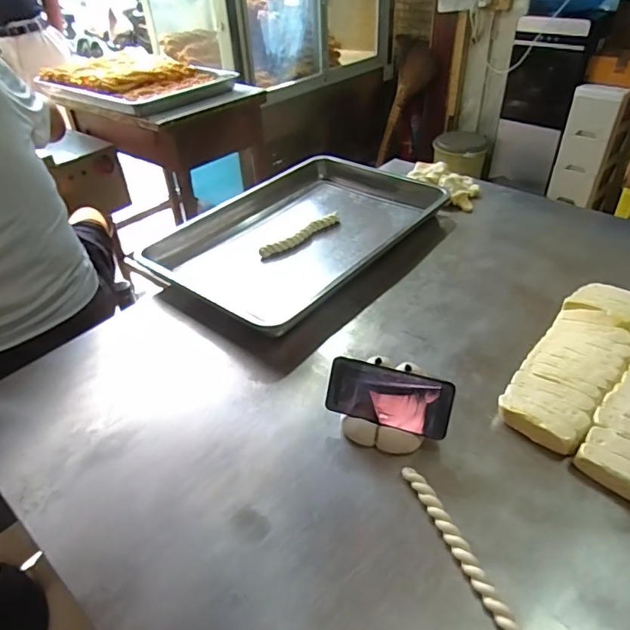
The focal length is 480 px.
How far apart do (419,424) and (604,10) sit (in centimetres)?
216.2

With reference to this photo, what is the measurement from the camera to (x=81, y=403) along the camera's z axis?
2.539 ft

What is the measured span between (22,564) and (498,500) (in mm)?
1254

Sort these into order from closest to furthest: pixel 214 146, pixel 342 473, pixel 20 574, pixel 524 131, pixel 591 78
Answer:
pixel 342 473, pixel 20 574, pixel 214 146, pixel 591 78, pixel 524 131

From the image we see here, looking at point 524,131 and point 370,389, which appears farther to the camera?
point 524,131

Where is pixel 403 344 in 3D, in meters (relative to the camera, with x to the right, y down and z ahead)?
(0.148, 0.050, 0.809)

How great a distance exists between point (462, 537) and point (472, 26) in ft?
8.001

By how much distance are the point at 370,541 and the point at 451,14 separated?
2528mm

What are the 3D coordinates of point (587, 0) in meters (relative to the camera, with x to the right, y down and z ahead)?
(1.105, -1.276, 1.954)

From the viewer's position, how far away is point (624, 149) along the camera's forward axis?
208.4cm

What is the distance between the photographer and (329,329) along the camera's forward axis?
865 mm

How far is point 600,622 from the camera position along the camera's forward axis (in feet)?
1.546

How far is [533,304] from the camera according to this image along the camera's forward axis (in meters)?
0.828

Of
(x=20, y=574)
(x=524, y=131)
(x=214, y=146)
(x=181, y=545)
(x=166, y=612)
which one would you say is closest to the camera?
(x=166, y=612)

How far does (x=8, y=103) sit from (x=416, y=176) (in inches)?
36.41

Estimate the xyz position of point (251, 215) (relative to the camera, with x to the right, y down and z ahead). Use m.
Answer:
(-0.158, -0.245, 1.189)

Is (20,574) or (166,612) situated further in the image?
(20,574)

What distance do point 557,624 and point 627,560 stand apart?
10.9 centimetres

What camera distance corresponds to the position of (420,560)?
524 mm

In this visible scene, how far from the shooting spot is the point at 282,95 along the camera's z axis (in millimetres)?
2454

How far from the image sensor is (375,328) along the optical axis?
844 millimetres

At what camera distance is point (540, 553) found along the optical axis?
0.527m
